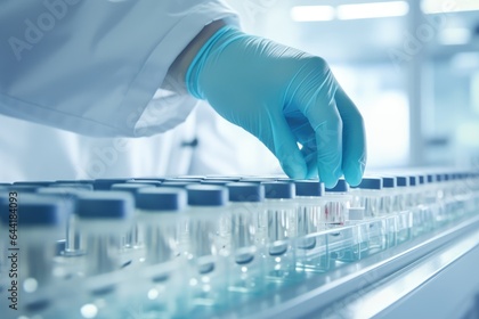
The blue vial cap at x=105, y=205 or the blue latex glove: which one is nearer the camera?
The blue vial cap.
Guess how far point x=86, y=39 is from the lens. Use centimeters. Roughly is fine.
Around 60 cm.
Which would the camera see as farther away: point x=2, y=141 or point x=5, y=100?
Point x=2, y=141.
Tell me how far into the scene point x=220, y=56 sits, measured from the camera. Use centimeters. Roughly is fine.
Around 64 cm.
